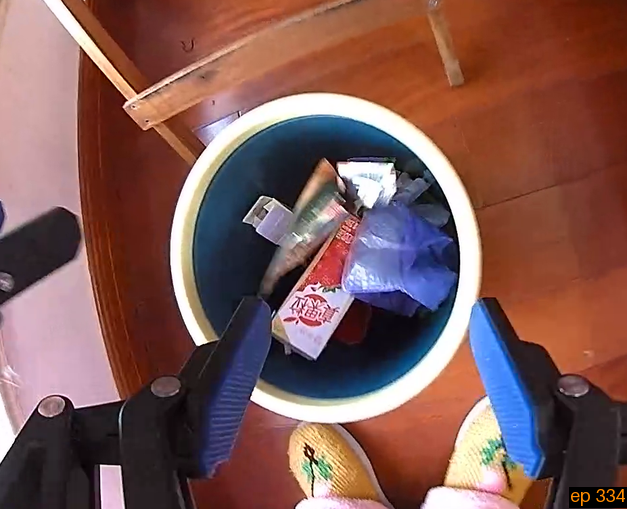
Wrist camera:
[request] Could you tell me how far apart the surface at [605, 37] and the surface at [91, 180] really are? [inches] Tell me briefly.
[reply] approx 34.7 inches
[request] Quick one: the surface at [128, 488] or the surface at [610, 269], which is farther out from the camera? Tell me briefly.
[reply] The surface at [610, 269], by depth.
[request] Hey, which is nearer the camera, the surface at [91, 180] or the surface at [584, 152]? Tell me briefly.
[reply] The surface at [584, 152] is closer to the camera.
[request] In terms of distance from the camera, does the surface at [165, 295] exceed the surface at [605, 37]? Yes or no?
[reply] yes
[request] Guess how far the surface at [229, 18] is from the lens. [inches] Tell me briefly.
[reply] The surface at [229, 18] sits about 25.8 inches away.
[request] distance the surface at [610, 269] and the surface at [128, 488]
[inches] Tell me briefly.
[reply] About 22.1 inches.
